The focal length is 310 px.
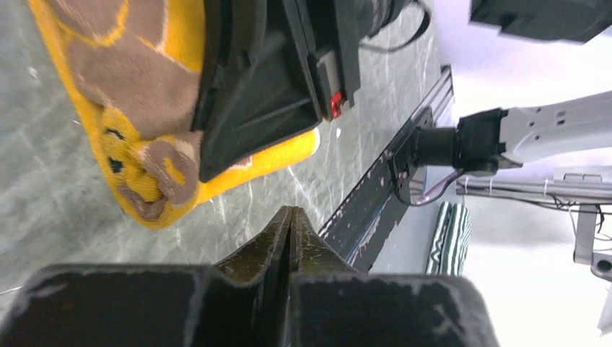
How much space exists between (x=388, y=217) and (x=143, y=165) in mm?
367

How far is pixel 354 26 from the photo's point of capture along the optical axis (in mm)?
135

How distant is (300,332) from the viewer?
3.0 cm

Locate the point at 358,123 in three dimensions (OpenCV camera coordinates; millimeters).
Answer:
(64, -62, 378)

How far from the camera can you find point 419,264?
1.899ft

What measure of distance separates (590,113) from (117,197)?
44.2 cm

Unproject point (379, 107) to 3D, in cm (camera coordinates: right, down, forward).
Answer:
(10.0, -9.2, 42.2)

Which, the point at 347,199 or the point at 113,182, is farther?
the point at 347,199

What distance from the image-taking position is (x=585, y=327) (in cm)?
88.6

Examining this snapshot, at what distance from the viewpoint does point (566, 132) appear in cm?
34.5

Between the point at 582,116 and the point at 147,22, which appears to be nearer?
the point at 147,22

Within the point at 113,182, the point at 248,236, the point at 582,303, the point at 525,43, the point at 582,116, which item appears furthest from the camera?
the point at 582,303

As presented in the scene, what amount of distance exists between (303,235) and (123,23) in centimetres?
13.2

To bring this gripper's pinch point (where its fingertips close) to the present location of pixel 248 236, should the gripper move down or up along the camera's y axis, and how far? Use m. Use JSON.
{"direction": "down", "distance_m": 0.031}

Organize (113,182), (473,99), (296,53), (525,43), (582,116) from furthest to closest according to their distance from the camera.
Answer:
(473,99), (525,43), (582,116), (113,182), (296,53)

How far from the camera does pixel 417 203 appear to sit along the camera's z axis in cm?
54.4

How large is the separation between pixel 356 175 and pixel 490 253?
3.044 ft

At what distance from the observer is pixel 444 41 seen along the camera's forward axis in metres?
0.668

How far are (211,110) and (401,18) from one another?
1.357 ft

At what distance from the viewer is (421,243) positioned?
583 mm

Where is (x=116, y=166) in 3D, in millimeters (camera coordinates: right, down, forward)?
(-94, -4, 155)

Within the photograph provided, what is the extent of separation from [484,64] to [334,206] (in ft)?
1.769

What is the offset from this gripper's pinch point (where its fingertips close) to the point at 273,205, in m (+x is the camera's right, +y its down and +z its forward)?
(-0.021, 0.008, 0.117)

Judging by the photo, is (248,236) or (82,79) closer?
(82,79)

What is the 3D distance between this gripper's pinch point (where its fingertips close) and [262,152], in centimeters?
6.5

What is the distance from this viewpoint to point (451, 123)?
709 mm

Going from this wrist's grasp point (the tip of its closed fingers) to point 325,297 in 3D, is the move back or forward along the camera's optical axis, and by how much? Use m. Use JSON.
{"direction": "back", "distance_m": 0.117}
